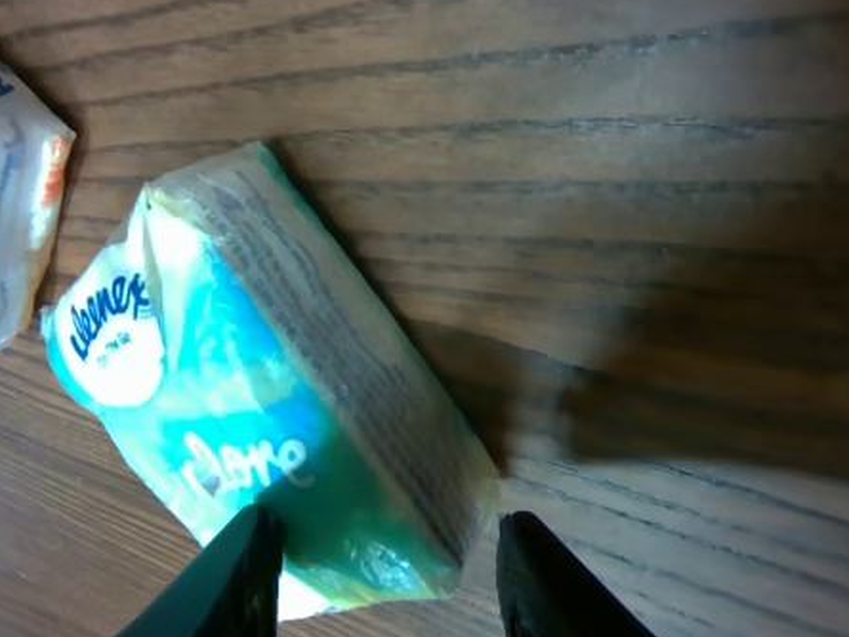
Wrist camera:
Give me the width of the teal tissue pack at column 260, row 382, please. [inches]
1.9 inches

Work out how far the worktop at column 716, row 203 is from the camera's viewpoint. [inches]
3.0 inches

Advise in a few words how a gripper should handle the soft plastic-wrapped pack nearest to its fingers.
Grip gently across its sides

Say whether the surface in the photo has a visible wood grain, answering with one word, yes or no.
Yes

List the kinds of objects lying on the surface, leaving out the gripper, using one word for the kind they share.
Packets

